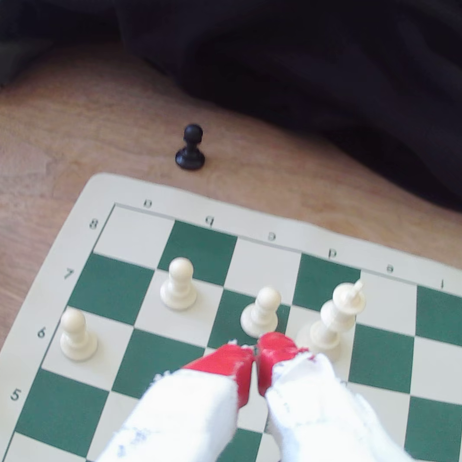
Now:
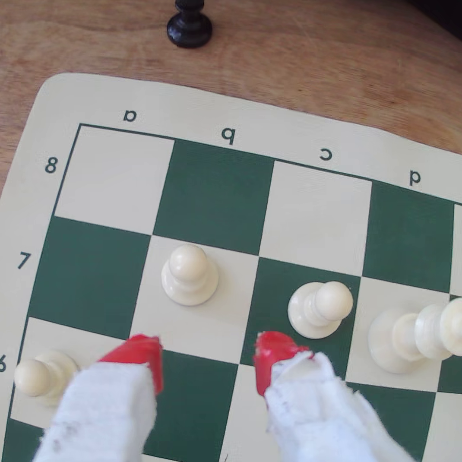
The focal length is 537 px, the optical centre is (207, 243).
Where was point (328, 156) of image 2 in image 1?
[273, 237]
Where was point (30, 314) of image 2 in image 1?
[69, 304]
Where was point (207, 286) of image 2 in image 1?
[189, 298]
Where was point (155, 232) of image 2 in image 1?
[158, 268]
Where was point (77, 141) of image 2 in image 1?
[112, 213]
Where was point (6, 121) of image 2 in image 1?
[64, 195]
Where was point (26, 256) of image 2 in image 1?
[71, 272]
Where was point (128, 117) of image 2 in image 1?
[146, 204]
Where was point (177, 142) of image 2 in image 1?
[176, 221]
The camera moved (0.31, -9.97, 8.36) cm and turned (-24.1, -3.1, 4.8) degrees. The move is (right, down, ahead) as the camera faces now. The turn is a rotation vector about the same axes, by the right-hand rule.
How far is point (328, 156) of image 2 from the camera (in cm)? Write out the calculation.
In image 1: (273, 237)
Lens distortion: small
Corrected for the turn = (273, 237) rotated by (24.1, 3.1, -4.8) degrees = (300, -13)
Disparity in y = -13 - 156 = -169 px
Pixels from centre = -13 - 243 = -256 px
Depth = (focal length * move down - pixels from centre * move ahead) / disparity = (537 * (-9.97) - (-256) * 8.36) / (-169) = (-5353.89 - (-2140.16)) / (-169) = -3213.73 / (-169) = 19.0 cm
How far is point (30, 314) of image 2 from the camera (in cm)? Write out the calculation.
In image 1: (69, 304)
Lens distortion: too large to triangulate
Estimated depth ~ 17.7 cm
